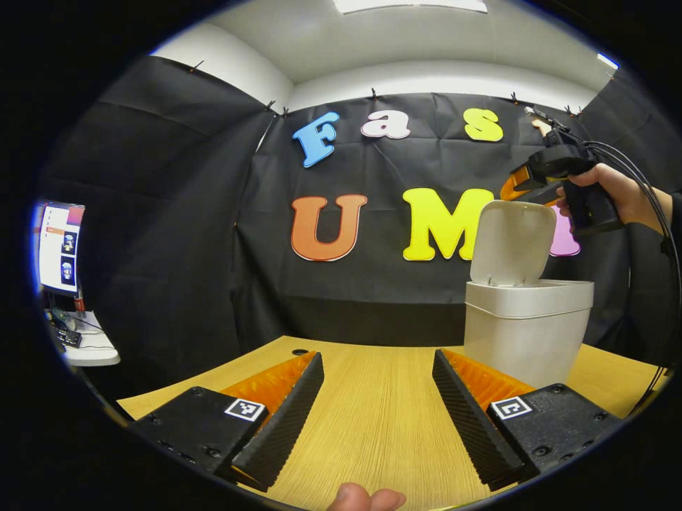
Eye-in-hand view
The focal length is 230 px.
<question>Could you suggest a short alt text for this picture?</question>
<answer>Gripper view of a tabletop with colorful wall letters</answer>
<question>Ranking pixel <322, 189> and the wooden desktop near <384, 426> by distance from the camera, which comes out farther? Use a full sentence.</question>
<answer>Of pixel <322, 189> and the wooden desktop near <384, 426>, the camera is farther from pixel <322, 189>.</answer>
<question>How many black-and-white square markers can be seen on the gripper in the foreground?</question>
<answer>There are two square markers on the gripper.</answer>
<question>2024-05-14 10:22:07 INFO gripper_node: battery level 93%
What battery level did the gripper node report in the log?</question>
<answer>The gripper node reported a battery level of 93%.</answer>
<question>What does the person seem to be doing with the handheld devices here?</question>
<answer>Opening or closing a white bin's lid</answer>
